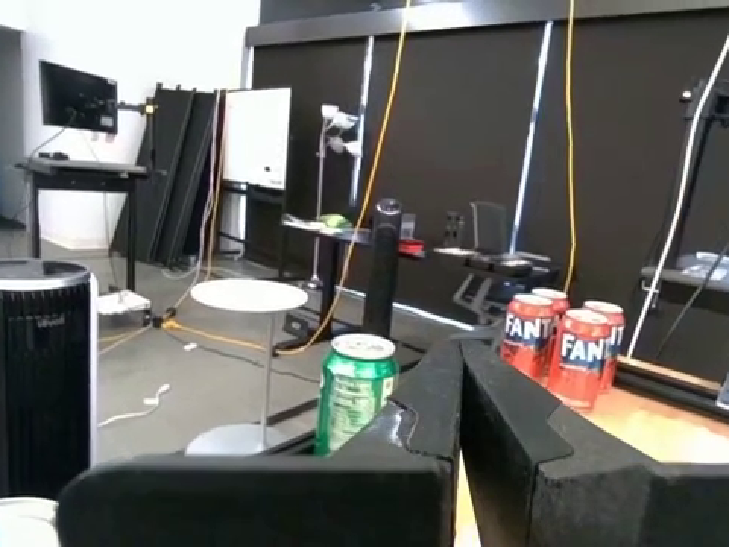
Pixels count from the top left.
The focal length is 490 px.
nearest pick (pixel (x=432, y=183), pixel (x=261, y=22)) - Pixel (x=432, y=183)
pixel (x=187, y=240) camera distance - 4.64 m
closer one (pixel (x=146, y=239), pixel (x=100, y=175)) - Pixel (x=100, y=175)
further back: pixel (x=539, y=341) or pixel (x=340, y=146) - Pixel (x=340, y=146)
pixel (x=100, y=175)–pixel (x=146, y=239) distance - 1.85 m
